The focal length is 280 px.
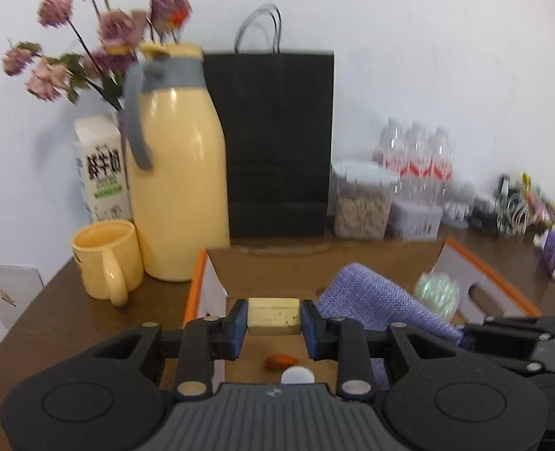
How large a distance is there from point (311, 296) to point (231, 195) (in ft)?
0.76

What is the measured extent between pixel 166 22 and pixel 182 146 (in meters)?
0.17

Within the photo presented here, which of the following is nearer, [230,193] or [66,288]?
[66,288]

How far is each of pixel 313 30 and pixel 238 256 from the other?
473mm

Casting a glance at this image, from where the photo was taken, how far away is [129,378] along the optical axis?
0.06 metres

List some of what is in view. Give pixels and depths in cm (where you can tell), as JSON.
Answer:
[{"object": "yellow mug", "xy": [105, 261], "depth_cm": 27.5}, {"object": "open cardboard box", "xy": [216, 287]}, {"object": "pale yellow block", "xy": [274, 315], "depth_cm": 13.1}, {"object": "black paper bag", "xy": [278, 143], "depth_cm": 45.0}, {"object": "brown table", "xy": [69, 313], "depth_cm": 27.6}, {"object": "yellow jug", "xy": [174, 181], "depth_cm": 31.6}]

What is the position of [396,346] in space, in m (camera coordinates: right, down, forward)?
(0.039, 0.039, 0.079)

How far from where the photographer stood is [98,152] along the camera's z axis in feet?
1.20

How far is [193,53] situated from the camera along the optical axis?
297 mm

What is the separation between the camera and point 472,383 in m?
0.05

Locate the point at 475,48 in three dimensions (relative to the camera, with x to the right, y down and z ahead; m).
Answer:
(0.502, -0.458, 0.474)

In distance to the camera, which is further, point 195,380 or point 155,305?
point 155,305

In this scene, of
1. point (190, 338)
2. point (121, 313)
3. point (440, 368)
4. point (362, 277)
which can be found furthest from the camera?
point (121, 313)

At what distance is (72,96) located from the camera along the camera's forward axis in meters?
0.32

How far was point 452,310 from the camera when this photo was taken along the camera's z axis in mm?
263

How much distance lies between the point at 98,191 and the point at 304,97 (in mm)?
362

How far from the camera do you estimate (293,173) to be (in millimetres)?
466

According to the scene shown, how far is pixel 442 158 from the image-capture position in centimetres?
54.0
